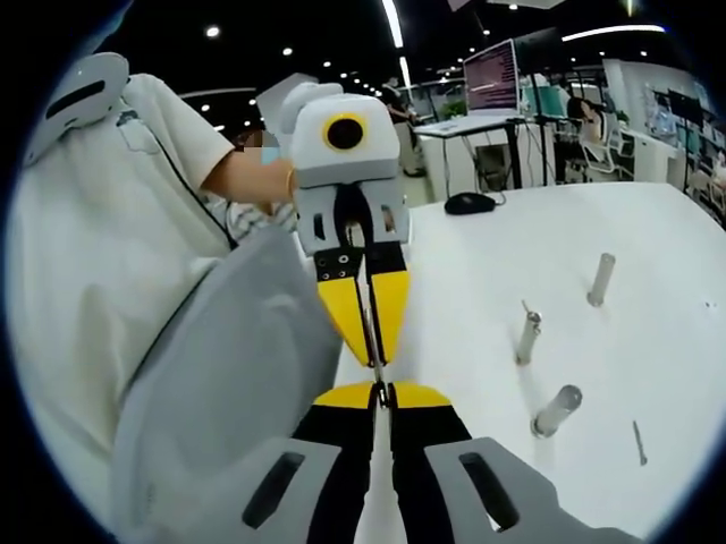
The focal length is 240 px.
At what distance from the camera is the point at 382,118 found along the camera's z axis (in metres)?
0.126

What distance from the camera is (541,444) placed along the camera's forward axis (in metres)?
0.123

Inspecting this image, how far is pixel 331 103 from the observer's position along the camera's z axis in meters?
0.116

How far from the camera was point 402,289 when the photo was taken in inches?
5.04

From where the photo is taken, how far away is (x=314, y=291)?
320 millimetres

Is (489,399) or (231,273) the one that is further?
(231,273)

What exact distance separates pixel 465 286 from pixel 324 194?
0.221m

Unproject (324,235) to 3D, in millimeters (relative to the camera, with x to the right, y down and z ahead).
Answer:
(-31, -26, 145)

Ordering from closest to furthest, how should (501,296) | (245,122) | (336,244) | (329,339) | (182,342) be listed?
(336,244) → (182,342) → (501,296) → (329,339) → (245,122)

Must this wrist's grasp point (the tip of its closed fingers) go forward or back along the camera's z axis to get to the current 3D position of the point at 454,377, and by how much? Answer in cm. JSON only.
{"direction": "forward", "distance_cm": 8.2}

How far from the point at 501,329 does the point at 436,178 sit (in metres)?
2.034

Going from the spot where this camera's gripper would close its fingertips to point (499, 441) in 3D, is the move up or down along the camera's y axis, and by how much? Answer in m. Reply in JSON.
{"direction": "down", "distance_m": 0.073}

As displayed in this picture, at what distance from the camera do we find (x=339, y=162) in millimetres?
147

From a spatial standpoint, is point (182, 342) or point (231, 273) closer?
point (182, 342)

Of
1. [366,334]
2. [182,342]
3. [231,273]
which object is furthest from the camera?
[231,273]

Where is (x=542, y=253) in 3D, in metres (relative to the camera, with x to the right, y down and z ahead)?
(0.252, -0.035, 0.297)

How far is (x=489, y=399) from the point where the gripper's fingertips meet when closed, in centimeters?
12.1

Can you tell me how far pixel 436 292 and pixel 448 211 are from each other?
23.7 cm

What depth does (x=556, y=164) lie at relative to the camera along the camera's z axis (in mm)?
1531

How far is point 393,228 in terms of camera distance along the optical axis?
0.151 meters

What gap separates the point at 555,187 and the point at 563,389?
56.9 cm

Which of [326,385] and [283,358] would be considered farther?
[326,385]

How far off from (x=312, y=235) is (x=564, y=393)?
0.630 ft

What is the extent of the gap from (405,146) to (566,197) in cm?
346.3

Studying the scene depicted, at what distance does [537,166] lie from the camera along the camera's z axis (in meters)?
1.511

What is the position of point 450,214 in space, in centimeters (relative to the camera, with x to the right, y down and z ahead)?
(15.9, -13.0, 47.5)

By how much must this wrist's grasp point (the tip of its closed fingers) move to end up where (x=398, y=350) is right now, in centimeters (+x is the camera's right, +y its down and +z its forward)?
(2.2, 2.0, 13.0)
